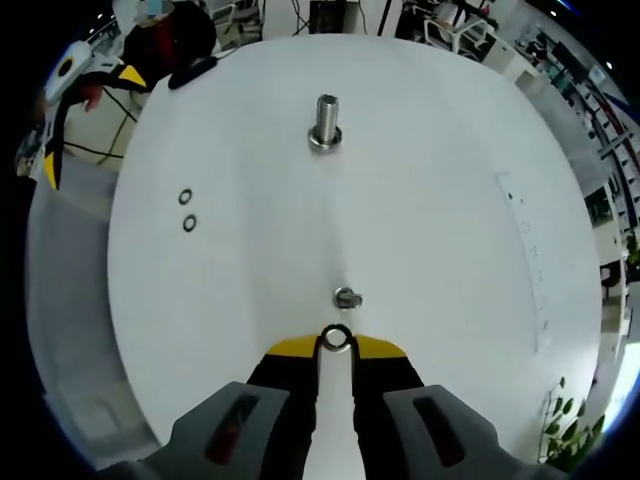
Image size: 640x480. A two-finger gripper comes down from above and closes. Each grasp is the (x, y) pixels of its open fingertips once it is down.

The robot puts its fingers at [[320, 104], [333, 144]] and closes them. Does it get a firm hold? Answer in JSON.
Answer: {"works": true}

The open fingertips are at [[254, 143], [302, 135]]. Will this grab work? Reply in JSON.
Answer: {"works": false, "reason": "misses"}

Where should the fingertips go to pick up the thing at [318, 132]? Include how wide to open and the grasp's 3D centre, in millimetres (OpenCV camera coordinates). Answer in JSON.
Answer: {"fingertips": [[303, 127], [349, 124]], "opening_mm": 45, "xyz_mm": [-1, -115, 182]}

